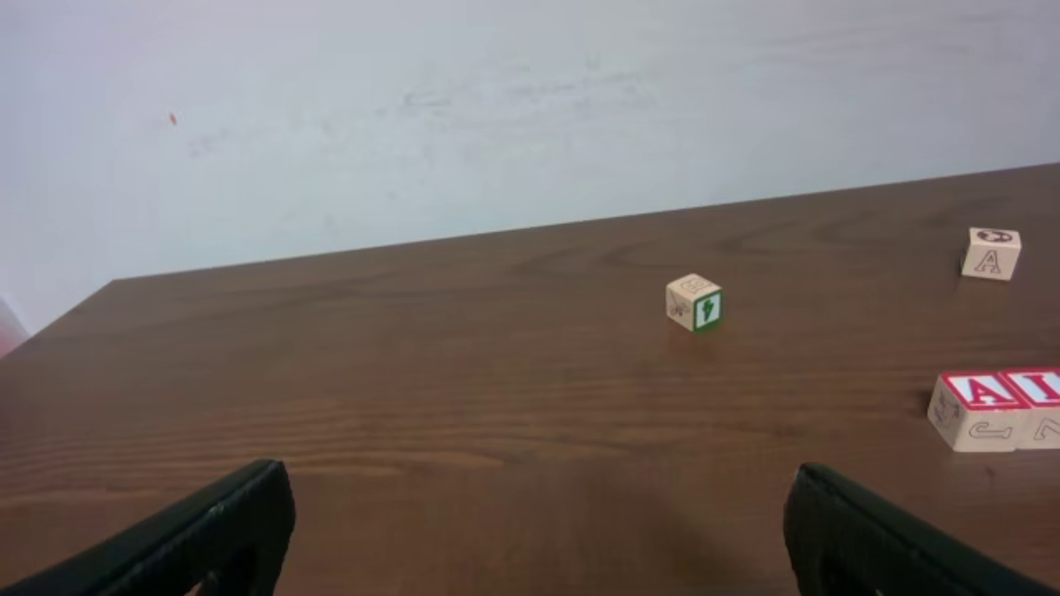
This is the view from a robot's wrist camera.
For a loop over y counting up from 0 in top-left-origin pixel coordinates, which is reached first, the block @ column 693, row 292 or the cube @ column 978, row 408?
the block
Suppose two copies of the cube @ column 978, row 408 slid sideways at the same speed in opposite directions. Which way, left or right, is the one that exits the photo first going?
right
If you slide a sheet of paper up over the printed photo from its bottom edge, which of the block @ column 693, row 292 or the cube @ column 978, row 408 gets hidden first?
the cube
If the photo were cut vertically halfway between the cube @ column 978, row 408 and the block @ column 693, row 292, would the block @ column 693, row 292 be on the right or left piece?
left
Advising a photographer using on-camera flash on two matching objects: which risks being underexposed, the cube @ column 978, row 408 or the block @ column 693, row 292?
the block
To get the block @ column 693, row 292 centred in the shot as soon as possible, should the camera turn right or left?
right
